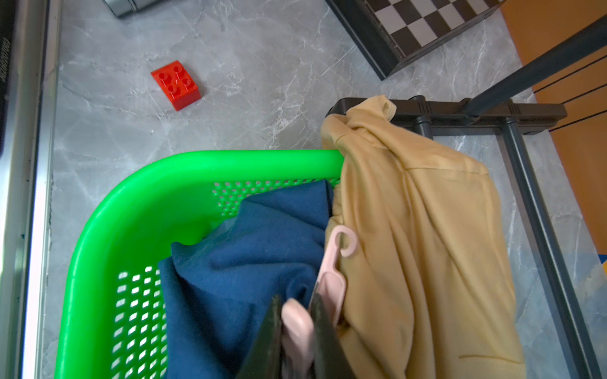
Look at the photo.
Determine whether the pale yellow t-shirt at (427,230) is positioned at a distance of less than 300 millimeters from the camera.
yep

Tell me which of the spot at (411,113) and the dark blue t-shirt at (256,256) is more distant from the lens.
the spot at (411,113)

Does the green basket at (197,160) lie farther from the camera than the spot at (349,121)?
nope

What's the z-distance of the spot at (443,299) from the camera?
~132 millimeters

